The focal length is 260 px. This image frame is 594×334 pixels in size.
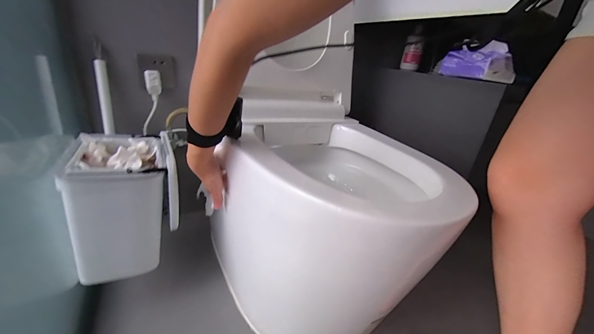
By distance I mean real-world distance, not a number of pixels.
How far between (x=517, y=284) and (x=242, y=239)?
468 millimetres

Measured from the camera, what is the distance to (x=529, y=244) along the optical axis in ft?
1.115

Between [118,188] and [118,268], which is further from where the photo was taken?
[118,268]

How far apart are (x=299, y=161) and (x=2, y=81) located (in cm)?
69.2

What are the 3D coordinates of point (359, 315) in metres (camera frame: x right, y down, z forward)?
(0.122, 0.293, 0.506)

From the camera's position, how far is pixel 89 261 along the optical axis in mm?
450

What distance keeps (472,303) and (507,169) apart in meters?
0.402

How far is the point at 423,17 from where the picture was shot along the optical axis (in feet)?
2.182

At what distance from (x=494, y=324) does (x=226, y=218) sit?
611mm

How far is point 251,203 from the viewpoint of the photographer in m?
0.550

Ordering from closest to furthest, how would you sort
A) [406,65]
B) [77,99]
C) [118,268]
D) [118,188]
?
1. [118,188]
2. [118,268]
3. [77,99]
4. [406,65]

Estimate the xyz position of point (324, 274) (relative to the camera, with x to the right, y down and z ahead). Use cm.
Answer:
(5.8, 23.0, 54.8)

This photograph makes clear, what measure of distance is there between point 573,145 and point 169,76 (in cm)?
81.2

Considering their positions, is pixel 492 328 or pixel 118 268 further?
pixel 492 328

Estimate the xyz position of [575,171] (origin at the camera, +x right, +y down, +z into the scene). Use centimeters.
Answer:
(34.1, 0.5, 31.5)

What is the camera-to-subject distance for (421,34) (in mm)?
1006

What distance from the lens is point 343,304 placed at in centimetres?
52.0

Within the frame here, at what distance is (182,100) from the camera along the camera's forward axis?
2.533ft

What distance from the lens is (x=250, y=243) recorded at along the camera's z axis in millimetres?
558

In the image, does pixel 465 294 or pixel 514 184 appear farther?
pixel 465 294

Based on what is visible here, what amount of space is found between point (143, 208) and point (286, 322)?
1.181 feet

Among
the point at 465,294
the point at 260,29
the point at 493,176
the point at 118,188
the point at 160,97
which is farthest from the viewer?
the point at 160,97

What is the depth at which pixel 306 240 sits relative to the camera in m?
0.567
